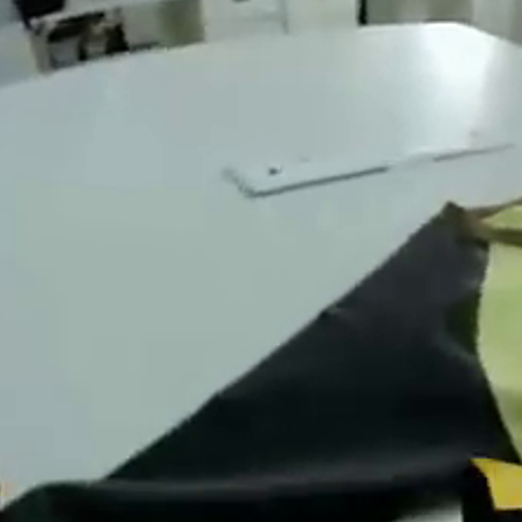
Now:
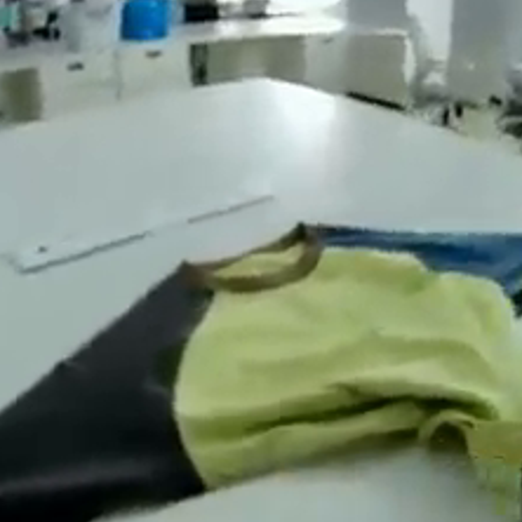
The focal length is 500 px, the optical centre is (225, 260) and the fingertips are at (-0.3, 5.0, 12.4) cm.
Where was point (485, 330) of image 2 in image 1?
out of view
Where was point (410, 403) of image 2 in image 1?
out of view
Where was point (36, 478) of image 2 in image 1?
[316, 459]
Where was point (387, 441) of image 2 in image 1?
out of view
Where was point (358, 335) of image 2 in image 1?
out of view
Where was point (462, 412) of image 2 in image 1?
out of view
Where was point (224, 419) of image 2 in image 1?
out of view
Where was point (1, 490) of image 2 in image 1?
[270, 474]
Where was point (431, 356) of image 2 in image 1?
out of view
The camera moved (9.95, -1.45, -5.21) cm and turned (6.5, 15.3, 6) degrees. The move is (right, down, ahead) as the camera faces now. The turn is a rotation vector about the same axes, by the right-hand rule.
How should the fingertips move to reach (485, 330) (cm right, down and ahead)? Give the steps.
Same point in image 1: out of view, so can't triangulate
Depth ≈ 31.7 cm
Right of the camera ≈ 18.4 cm
Down from the camera ≈ 4.9 cm
From the fingertips = (right, down, depth) − fingertips = (18.4, 4.9, 31.7) − (-0.3, 5.0, 12.4) = (18.7, -0.1, 19.3) cm
Would the fingertips close on that exact spot? no
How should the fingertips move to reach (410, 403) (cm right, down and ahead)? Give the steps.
Same point in image 1: out of view, so can't triangulate
Depth ≈ 24.8 cm
Right of the camera ≈ 10.0 cm
Down from the camera ≈ 7.7 cm
From the fingertips = (right, down, depth) − fingertips = (10.0, 7.7, 24.8) − (-0.3, 5.0, 12.4) = (10.3, 2.7, 12.4) cm
Would the fingertips close on that exact spot? no
